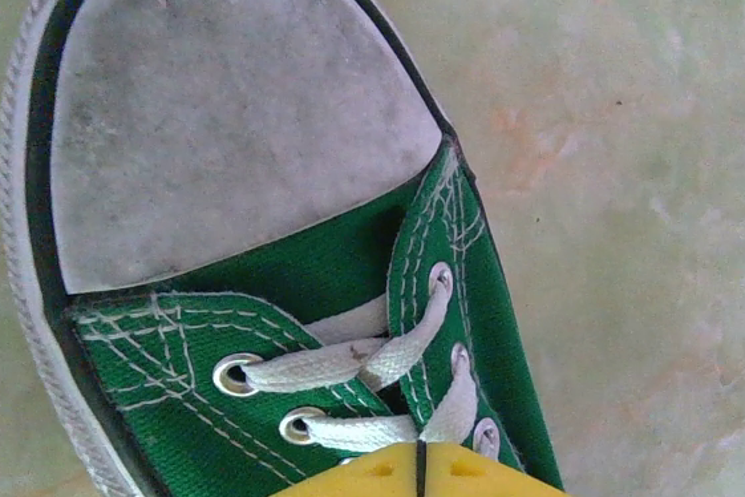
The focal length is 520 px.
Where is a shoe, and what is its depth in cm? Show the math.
Position in the image: (258, 279)
Edge pixels: (18, 303), (472, 176)
Size in the image = sqrt((472 - 18)^2 + (303 - 176)^2) = 471 px
Actual size: about 8.4 cm
Depth = focal length * actual size / size in the image = 520 * 8.4 / 471 = 9.3 cm
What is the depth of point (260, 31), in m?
0.08
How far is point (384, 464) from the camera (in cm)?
8.1
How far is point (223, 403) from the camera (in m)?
0.09
